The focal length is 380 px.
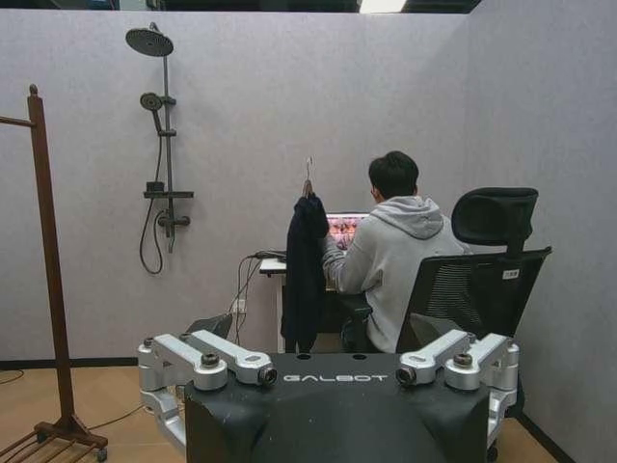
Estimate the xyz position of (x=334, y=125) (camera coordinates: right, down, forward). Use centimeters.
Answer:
(18.3, -67.4, 233.1)

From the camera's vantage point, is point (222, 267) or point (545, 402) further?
point (222, 267)

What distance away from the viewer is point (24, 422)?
189.7 cm

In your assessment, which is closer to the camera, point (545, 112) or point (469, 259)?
point (469, 259)

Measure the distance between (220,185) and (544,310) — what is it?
1.843 meters

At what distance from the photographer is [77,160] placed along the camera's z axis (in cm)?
229.6

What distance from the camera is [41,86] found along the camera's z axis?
223.6 cm

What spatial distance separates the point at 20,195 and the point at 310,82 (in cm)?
191.8

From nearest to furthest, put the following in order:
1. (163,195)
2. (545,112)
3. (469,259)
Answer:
(469,259)
(545,112)
(163,195)

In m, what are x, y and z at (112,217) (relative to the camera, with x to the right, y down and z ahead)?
(-1.199, -0.109, 2.344)

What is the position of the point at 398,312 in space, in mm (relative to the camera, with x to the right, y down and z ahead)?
(334, 273, 1336)

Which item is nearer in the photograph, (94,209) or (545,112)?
(545,112)

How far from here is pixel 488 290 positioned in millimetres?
1119

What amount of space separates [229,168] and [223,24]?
851 mm

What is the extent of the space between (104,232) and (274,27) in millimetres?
1637

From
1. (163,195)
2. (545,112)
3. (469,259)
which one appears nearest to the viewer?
(469,259)

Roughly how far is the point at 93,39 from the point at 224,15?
79.3 cm

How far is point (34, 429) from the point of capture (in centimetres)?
184.5

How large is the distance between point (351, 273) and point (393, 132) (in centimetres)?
125.3

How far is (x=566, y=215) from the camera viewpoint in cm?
151.7

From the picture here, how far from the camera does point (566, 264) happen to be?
152.4 cm

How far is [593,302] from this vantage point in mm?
1402

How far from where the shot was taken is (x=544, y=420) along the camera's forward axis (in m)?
1.683
